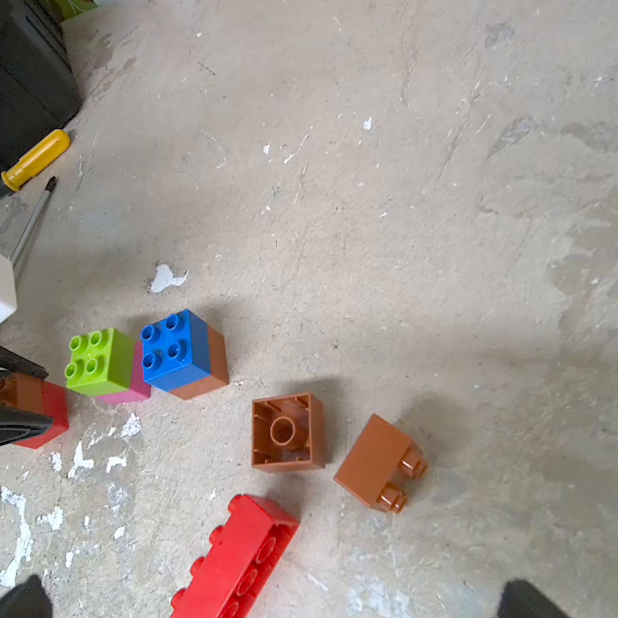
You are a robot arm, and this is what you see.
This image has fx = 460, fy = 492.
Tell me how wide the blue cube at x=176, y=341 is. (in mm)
36 mm.
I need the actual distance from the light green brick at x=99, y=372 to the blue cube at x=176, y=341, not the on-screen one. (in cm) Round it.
5 cm.
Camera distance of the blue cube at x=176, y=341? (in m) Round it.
0.25 m.
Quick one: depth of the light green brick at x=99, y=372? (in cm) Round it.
26 cm.
